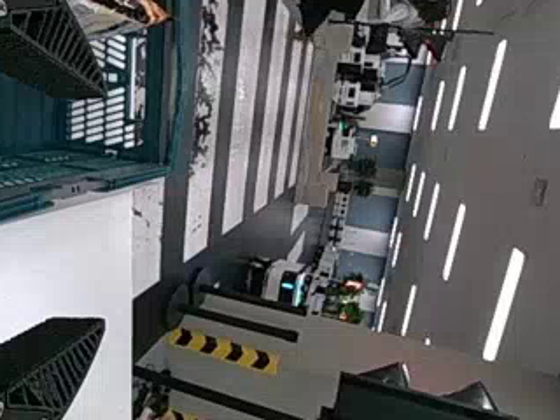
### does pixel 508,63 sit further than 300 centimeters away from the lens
yes

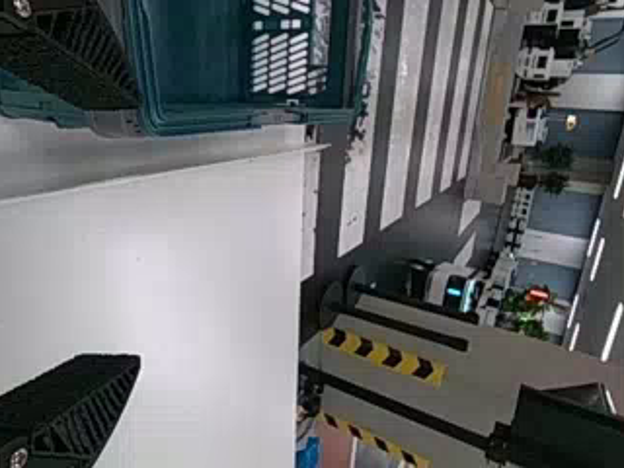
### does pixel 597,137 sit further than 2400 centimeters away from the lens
no

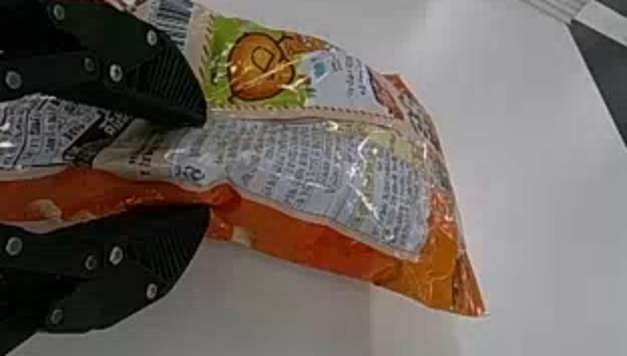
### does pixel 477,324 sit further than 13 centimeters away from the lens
yes

